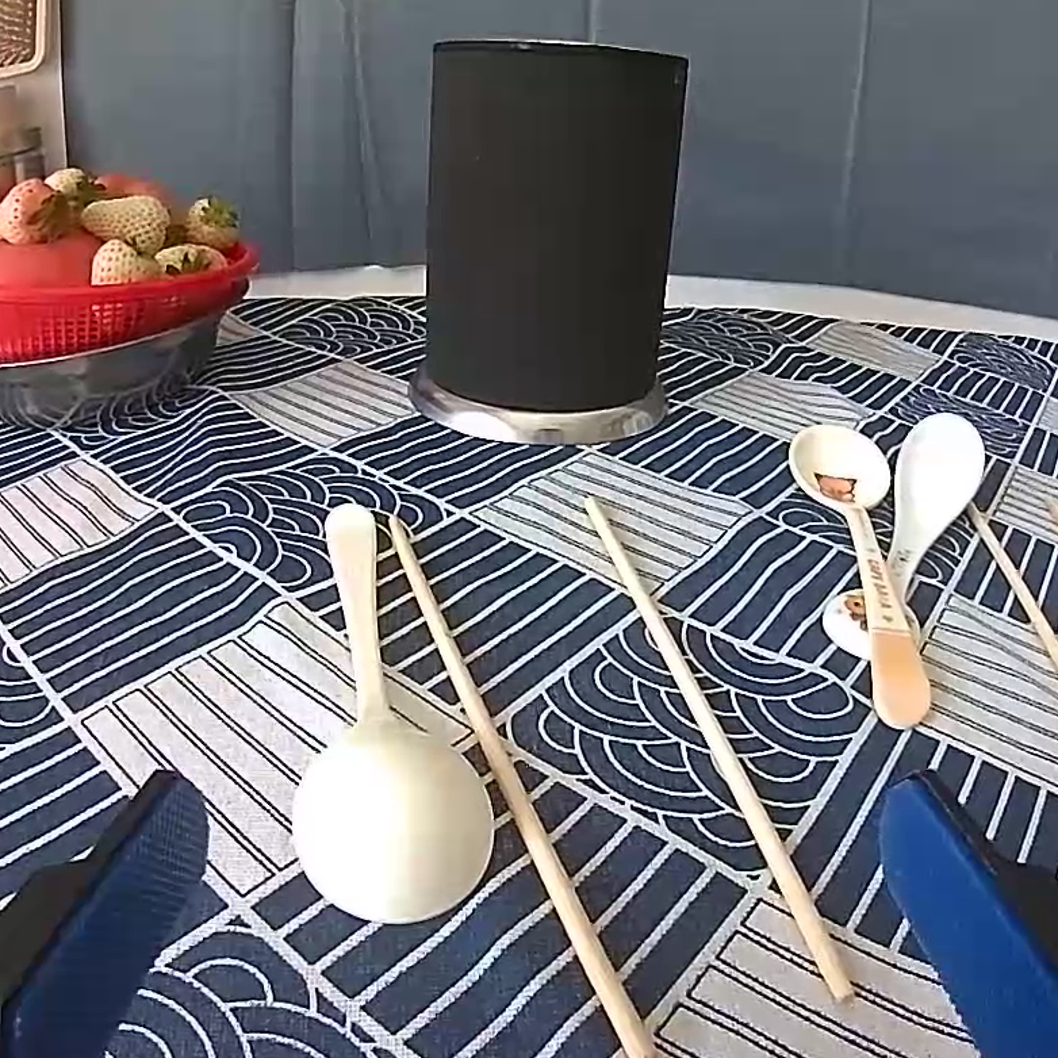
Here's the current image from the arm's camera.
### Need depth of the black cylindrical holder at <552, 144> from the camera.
roughly 11.1 in

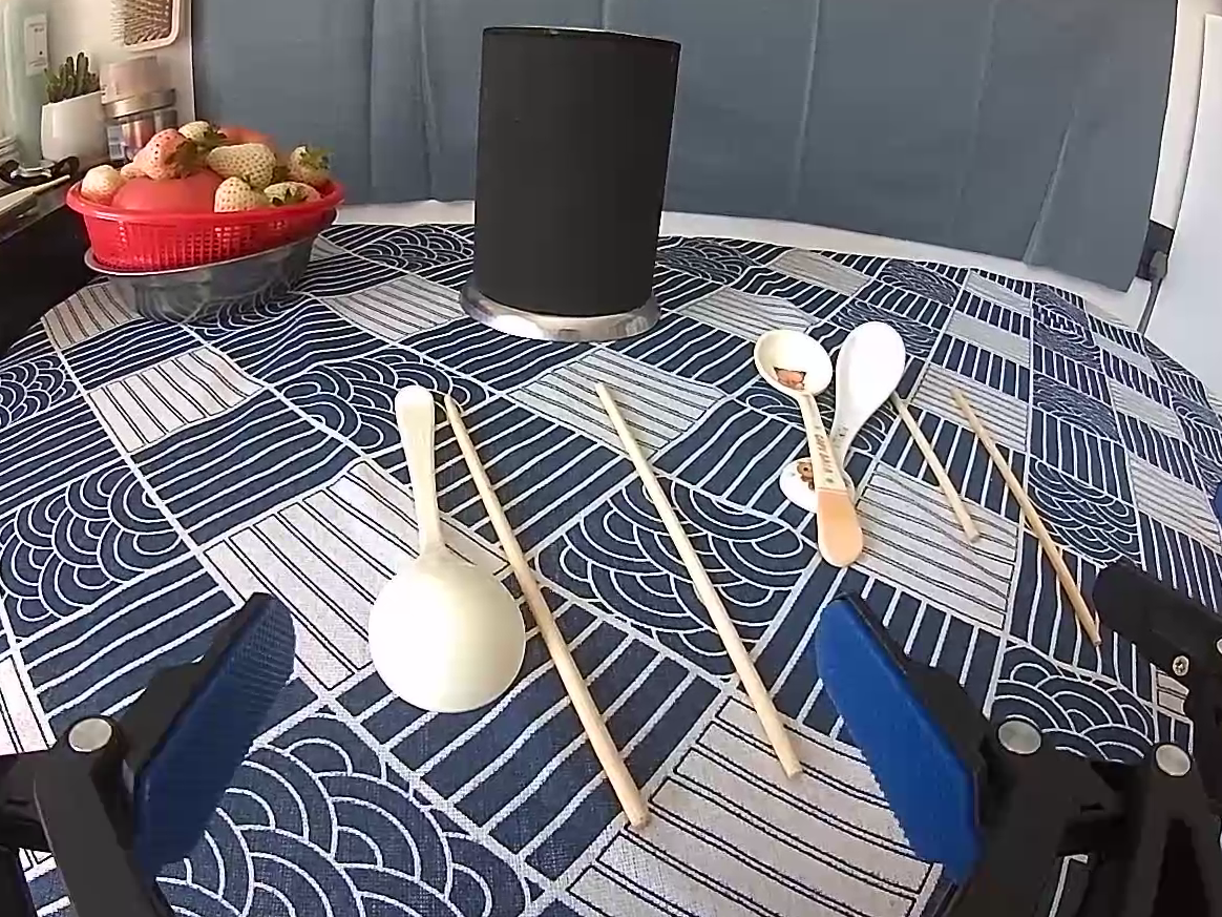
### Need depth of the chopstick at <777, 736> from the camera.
roughly 5.6 in

